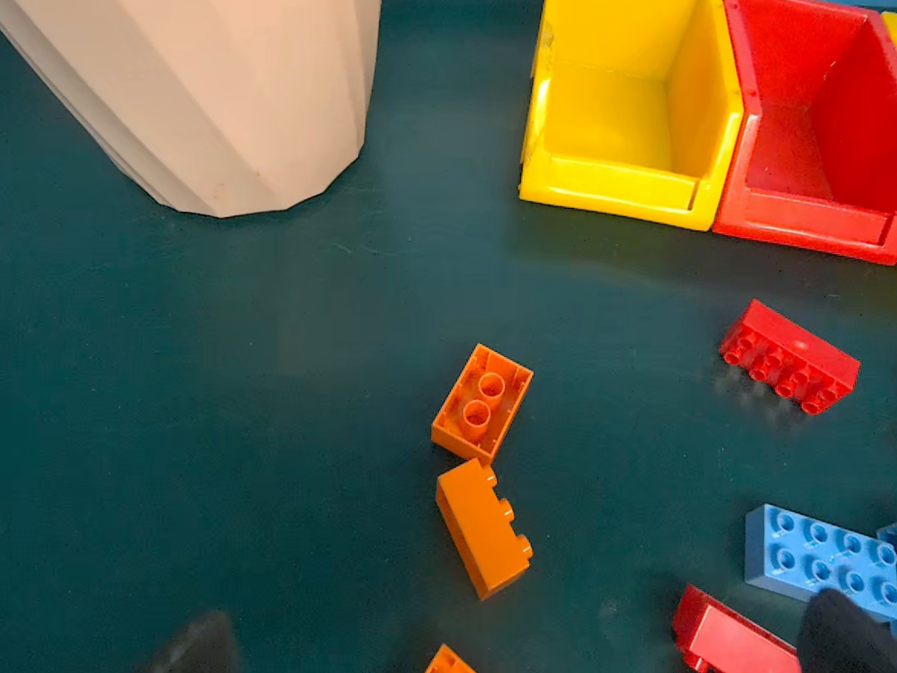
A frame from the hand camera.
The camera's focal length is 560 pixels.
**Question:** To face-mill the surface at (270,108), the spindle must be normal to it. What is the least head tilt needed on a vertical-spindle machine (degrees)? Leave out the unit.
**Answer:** 85

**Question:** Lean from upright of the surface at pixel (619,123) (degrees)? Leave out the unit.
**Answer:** 89

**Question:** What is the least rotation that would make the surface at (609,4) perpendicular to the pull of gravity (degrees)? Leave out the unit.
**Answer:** 84

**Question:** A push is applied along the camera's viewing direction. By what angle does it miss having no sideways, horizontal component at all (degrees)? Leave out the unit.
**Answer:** 29

